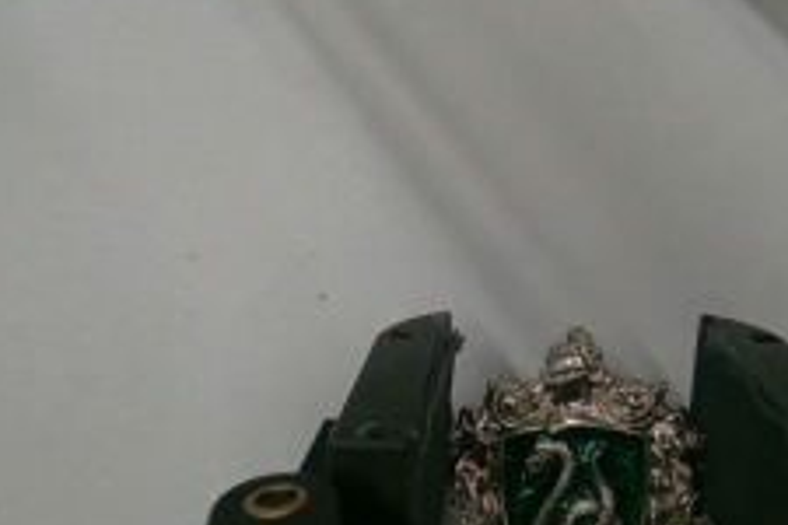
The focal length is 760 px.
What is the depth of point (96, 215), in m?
0.124
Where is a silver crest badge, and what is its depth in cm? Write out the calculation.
Pixel: (576, 446)
Opposite edges: (457, 480), (691, 486)
Apparent size = sqrt((691 - 457)^2 + (486 - 480)^2) = 234 px
Physical size ≈ 2.7 cm
Distance from the camera = focal length * physical size / apparent size = 760 * 2.7 / 234 = 8.8 cm
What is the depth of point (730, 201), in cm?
12.4
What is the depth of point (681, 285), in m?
0.119
